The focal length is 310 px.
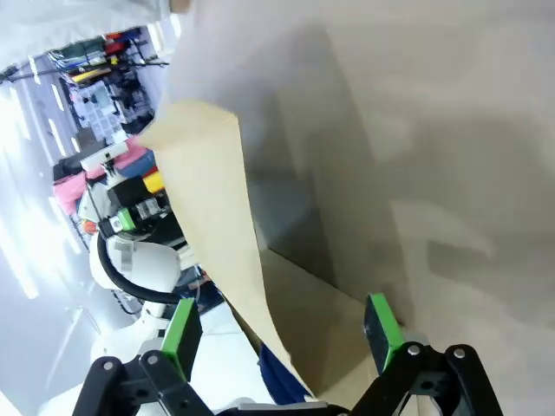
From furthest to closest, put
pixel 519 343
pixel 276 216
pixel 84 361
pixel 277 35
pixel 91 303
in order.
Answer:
pixel 91 303, pixel 84 361, pixel 276 216, pixel 277 35, pixel 519 343

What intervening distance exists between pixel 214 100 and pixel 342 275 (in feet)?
0.70

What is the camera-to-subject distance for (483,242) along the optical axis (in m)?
0.12

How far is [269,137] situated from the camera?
9.71 inches

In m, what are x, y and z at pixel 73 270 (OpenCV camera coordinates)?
(-3.037, 0.843, 3.922)

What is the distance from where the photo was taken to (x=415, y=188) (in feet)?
0.46

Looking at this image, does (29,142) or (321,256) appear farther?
(29,142)

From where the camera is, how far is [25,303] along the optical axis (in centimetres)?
224.5

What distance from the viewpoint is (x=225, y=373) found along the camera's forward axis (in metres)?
1.63

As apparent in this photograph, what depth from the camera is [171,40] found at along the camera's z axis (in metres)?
2.12

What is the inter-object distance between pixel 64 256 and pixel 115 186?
178.40 inches

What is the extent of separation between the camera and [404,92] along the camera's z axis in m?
0.12

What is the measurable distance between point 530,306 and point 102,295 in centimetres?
557.6

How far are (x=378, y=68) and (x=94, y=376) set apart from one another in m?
0.16

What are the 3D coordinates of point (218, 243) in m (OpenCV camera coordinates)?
(-0.042, 0.020, 0.216)

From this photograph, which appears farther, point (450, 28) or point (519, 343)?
point (519, 343)

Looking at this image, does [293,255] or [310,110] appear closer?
[310,110]

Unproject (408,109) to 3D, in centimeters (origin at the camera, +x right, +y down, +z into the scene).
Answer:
(5.5, -4.4, 12.1)

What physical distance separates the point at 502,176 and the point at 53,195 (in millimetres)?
5929

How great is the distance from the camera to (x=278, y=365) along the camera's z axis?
363 millimetres

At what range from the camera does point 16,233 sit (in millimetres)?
2683

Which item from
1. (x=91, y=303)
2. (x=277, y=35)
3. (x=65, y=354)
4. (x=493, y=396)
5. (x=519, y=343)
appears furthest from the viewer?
(x=91, y=303)

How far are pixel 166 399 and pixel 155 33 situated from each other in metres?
2.58
